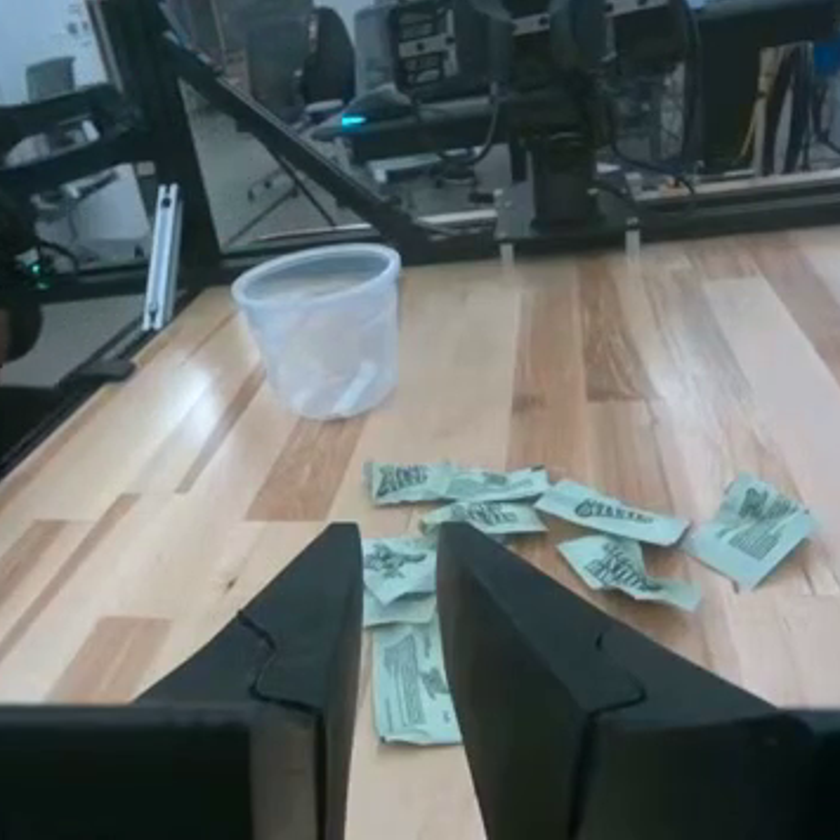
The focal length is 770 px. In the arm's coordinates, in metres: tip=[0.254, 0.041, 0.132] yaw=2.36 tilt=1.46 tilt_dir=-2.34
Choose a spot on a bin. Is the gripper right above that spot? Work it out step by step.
Bin: at (322, 329)
Where the gripper would land: below the image
Offset right in the image ≈ -0.025 m
Offset up in the image ≈ 0.335 m
Image right, in the arm's axes = (cos(yaw), sin(yaw)) = (cos(2.36), sin(2.36)) = (-0.710, 0.704)
Image up, in the arm's axes = (-sin(yaw), cos(yaw)) = (-0.704, -0.710)
Move = offset right × image right + offset up × image up = -0.025 × (-0.710, 0.704) + 0.335 × (-0.704, -0.710) = (-0.218, -0.255) m
Target = tip + move = (0.254, 0.041) + (-0.218, -0.255) = (0.036, -0.214) m
Distance to move = √((-0.218)² + (-0.255)²) = 0.335 m
Lined up (within 0.02 m)? 0.335 ≥ 0.02, so no
